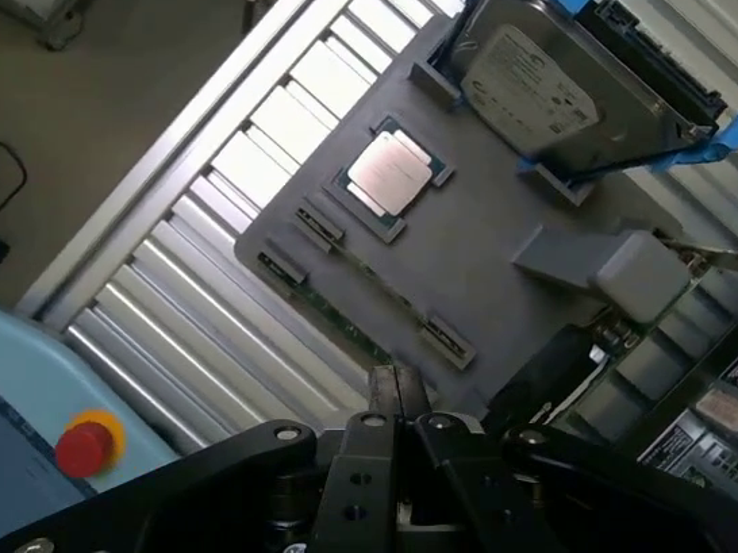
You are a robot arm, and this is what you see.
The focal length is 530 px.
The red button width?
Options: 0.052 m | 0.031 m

0.031 m

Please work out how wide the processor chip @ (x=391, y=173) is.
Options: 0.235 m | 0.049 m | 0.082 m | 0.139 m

0.049 m

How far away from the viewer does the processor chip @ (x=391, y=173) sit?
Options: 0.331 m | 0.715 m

0.331 m

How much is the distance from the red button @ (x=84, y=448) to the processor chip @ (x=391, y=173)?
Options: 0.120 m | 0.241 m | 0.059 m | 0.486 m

0.241 m

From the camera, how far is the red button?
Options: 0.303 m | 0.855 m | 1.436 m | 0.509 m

0.303 m

